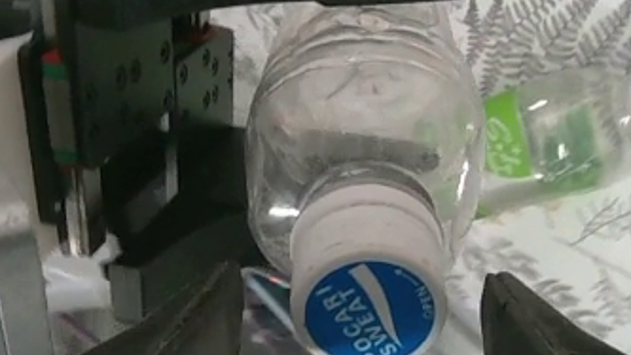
How much distance separates the camera from the white cap at (x=368, y=285) in cm?
Answer: 13.4
Along the approach direction, how far is the plain bottle at (x=362, y=152) past the fingertips in cm?
Answer: 3.0
